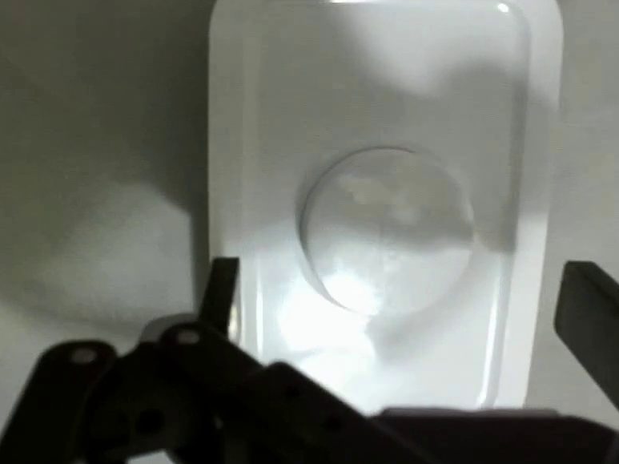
Estimate the round button at 387,211's real width, not how big it looks in the image. I need it in cm. A rough figure will do. Number only.
6
